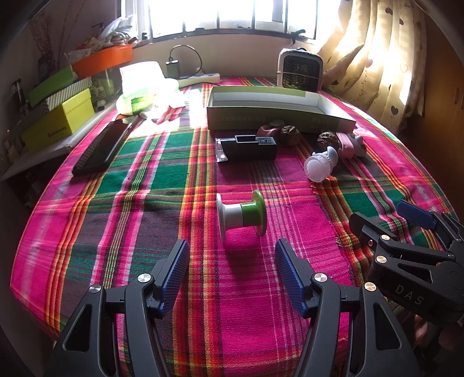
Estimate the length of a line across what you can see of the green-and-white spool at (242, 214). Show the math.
True size ~ 3.0 cm
Opposite edges: (218, 218), (266, 212)
Size in pixels = sqrt((266 - 218)**2 + (218 - 212)**2) = 48 px
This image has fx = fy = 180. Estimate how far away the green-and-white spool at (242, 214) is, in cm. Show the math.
Distance = focal length * true size / size in pixels = 180 * 3.0 / 48 = 11.2 cm
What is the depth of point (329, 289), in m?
0.063
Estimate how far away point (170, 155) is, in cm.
20.5
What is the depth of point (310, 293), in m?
0.066
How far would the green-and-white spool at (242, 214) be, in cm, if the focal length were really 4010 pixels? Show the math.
Distance = focal length * true size / size in pixels = 4010 * 3.0 / 48 = 250.6 cm
